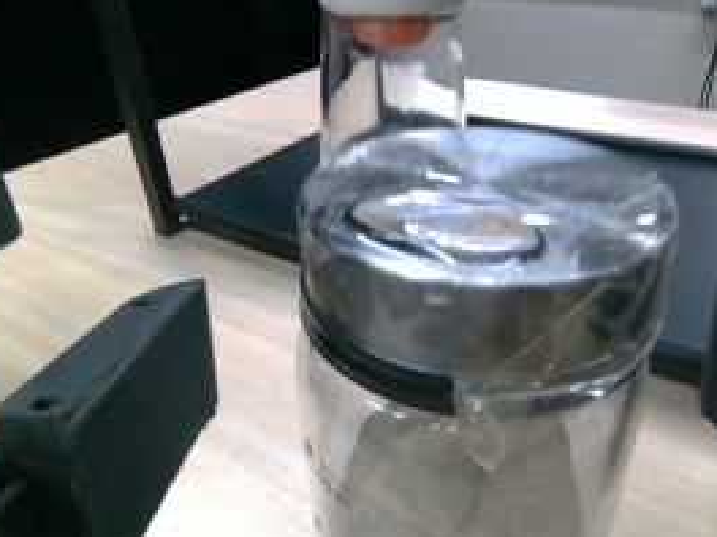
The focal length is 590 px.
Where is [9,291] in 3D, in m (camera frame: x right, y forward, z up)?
(-0.213, 0.379, -0.014)

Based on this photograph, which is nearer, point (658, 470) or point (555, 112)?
point (658, 470)

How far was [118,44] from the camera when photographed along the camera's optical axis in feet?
1.173

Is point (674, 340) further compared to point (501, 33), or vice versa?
point (501, 33)

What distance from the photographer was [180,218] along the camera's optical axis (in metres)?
0.441

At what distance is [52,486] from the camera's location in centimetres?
6.6

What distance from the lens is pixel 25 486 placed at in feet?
0.216

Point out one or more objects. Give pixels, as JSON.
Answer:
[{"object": "plastic-wrapped jar lid", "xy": [484, 237]}]

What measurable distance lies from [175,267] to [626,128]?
0.425m

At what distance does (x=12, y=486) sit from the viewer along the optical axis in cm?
6.5

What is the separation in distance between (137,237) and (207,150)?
0.523ft

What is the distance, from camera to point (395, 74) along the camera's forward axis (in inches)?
9.37

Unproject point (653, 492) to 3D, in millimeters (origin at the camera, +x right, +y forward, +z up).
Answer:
(114, 218, -87)

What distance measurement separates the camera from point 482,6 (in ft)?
6.183

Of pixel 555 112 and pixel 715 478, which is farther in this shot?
pixel 555 112

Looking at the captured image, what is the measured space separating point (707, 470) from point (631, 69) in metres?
1.749

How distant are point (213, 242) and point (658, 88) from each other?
1667mm

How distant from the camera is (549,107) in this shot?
0.613 m
